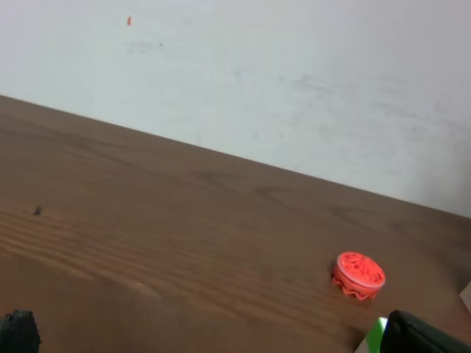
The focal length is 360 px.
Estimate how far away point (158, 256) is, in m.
0.37
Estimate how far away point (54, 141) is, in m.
0.52
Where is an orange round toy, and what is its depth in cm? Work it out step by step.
Pixel: (359, 275)
Endpoints: (335, 265), (380, 287)
Size in the image = sqrt((380 - 335)**2 + (287 - 265)**2) = 50 px
Actual size ~ 4.9 cm
Distance = focal length * actual size / size in the image = 360 * 4.9 / 50 = 35.3 cm
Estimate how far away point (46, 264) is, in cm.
32.7
